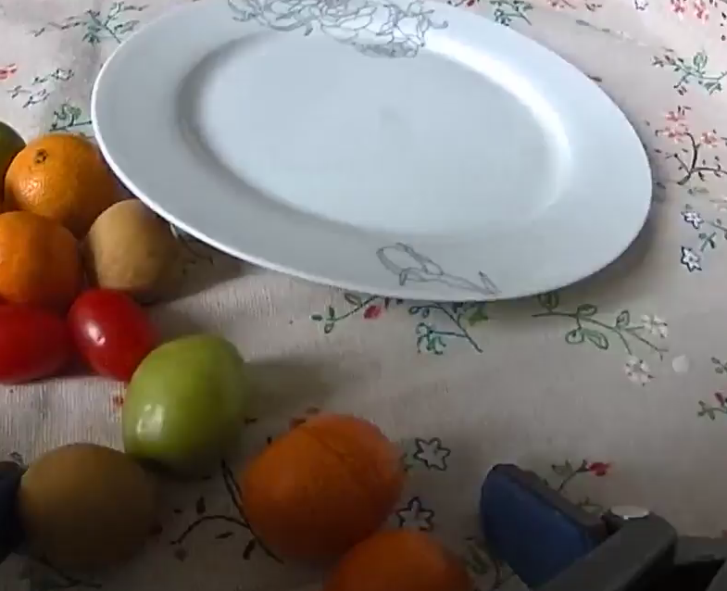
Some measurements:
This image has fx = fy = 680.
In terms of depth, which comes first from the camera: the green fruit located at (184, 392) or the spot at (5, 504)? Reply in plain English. The spot at (5, 504).
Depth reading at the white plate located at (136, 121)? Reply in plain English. Depth: 22.1 centimetres.
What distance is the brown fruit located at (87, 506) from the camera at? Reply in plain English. I'd estimate 12.5 centimetres.
